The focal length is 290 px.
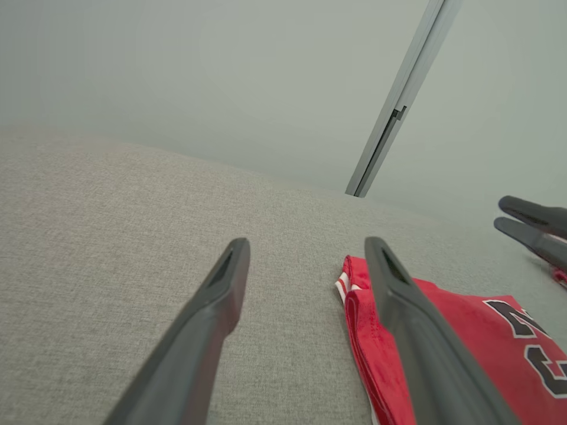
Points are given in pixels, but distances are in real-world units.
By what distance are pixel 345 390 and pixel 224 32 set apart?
62.2 cm

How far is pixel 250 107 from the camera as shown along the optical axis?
650mm

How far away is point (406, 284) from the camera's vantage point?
3.20 inches

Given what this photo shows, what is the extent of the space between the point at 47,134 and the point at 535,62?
3.107 ft

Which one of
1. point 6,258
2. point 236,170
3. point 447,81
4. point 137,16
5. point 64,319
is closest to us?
point 64,319

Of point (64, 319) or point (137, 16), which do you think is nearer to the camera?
point (64, 319)

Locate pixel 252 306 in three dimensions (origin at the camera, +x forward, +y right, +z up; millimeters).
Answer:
(226, -23, -70)

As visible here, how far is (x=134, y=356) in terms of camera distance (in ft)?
0.583

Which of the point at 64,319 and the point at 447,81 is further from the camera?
the point at 447,81

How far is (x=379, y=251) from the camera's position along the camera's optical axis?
0.094 meters

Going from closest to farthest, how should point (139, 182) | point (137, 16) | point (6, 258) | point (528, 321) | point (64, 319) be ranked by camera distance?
point (64, 319), point (6, 258), point (528, 321), point (139, 182), point (137, 16)

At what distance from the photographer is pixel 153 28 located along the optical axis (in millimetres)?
559

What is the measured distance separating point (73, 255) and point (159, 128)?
1.646 ft

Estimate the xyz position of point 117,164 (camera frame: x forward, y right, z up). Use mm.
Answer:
(361, -195, 56)

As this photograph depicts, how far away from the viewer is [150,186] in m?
0.333

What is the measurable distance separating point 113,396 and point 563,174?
1.085m

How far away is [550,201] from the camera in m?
0.788

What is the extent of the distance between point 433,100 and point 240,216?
1.938 feet

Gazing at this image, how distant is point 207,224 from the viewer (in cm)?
29.5

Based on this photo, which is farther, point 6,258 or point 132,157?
point 132,157

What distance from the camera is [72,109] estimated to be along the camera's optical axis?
2.064 ft

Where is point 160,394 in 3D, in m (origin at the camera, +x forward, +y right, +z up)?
(0.057, -0.023, -0.034)

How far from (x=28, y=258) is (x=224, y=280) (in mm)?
206
